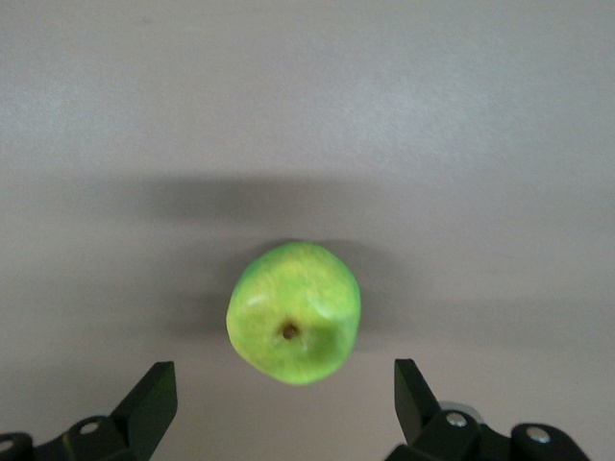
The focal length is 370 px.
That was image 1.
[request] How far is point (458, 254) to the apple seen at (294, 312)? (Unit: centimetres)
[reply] about 12.3 cm
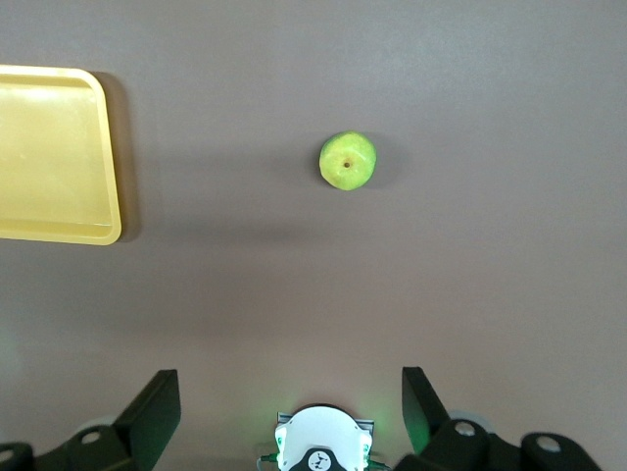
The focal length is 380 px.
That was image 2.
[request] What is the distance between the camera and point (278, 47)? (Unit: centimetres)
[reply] about 51.7 cm
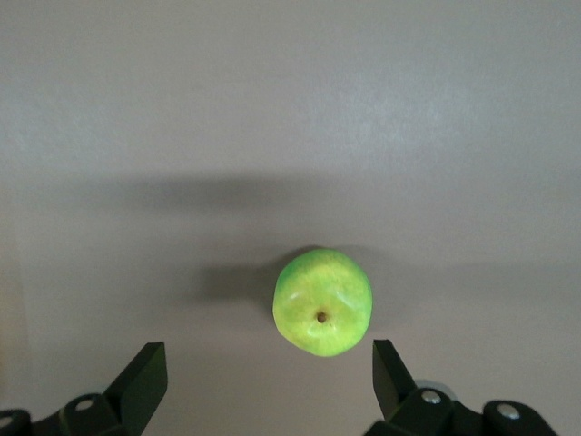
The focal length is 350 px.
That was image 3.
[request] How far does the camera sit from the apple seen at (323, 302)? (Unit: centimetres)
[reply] about 25.1 cm
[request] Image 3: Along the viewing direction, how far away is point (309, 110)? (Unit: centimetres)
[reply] about 28.9 cm
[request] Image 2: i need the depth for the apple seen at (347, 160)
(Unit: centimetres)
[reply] about 49.6 cm
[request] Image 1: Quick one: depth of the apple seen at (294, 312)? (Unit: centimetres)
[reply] about 19.4 cm
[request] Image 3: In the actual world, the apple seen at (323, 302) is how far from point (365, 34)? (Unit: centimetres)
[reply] about 21.0 cm
